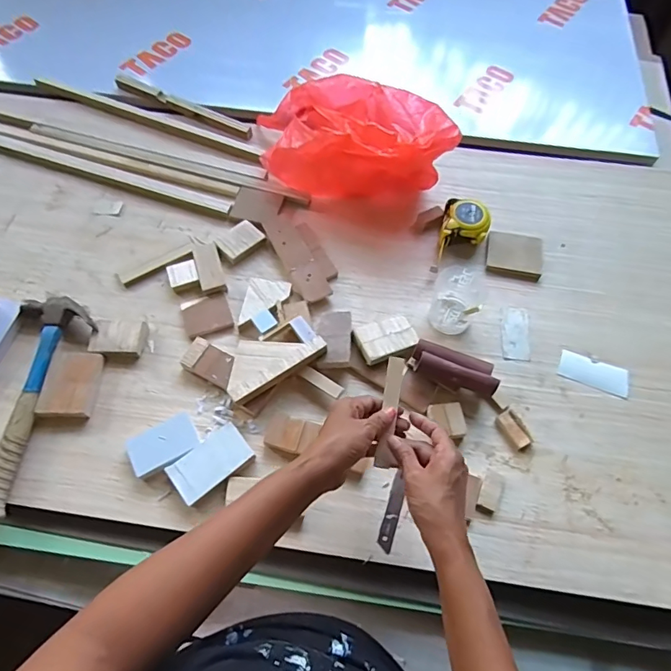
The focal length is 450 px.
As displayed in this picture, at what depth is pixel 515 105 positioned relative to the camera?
2.11 metres

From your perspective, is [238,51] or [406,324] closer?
[406,324]

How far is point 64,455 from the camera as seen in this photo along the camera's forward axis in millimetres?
542

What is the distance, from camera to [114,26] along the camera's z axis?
1.14 meters

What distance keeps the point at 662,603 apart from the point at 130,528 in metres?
0.59

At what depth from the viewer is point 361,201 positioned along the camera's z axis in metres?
0.74

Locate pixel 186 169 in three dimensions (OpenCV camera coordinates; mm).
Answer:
(-254, -282, 772)

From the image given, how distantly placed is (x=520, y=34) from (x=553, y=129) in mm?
506

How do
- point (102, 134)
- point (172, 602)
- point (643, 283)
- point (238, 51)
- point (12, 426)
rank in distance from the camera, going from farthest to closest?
point (238, 51) > point (102, 134) > point (643, 283) > point (12, 426) > point (172, 602)

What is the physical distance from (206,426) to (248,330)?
0.14 m

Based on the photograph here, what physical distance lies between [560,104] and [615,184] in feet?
5.56

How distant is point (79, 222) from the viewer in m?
0.72

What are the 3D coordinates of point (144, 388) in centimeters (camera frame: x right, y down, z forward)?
(-24.7, 6.9, 58.8)

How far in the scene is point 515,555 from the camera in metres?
0.51

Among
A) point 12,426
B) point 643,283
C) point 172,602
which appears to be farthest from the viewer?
point 643,283

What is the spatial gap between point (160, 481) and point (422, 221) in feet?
1.71

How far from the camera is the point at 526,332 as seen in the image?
0.63 m

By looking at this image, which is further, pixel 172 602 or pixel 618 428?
pixel 618 428

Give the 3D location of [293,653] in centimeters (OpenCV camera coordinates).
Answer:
(-2.9, 22.1, 31.5)

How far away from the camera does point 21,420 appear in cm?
54.4

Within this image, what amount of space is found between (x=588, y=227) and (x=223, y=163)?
603 mm

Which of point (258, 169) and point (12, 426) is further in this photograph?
point (258, 169)

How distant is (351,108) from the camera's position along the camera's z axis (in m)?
0.71
